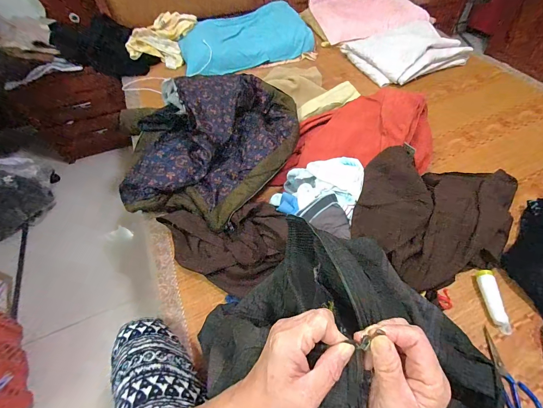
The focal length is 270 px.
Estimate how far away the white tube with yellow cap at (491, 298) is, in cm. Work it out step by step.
Edge pixels: (482, 269), (504, 334)
Physical size ≈ 16.5 cm
Size in the image = √((504 - 482)² + (334 - 269)²) = 69 px
Distance from the camera = focal length × physical size / size in the image = 270 × 16.5 / 69 = 64.6 cm
